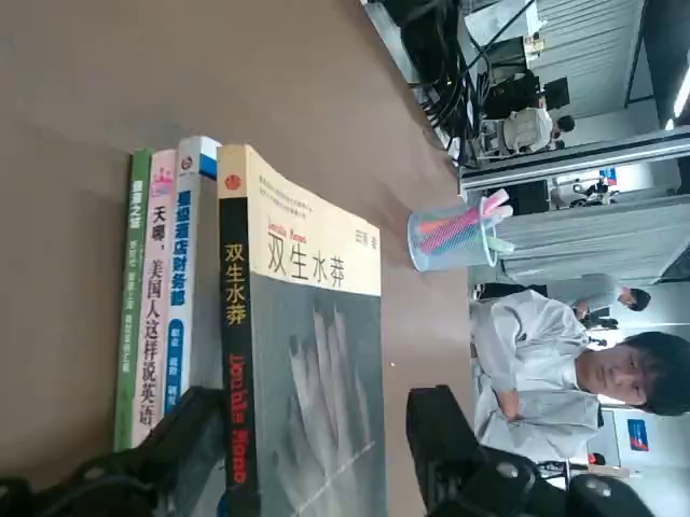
[INFO] farther item, the spot at <66, 472> vs the spot at <553, 200>: spot at <553, 200>
[INFO] the spot at <598, 449> observed depth (cm): 592.6
[INFO] range to the spot at <547, 276> (cm): 593.0
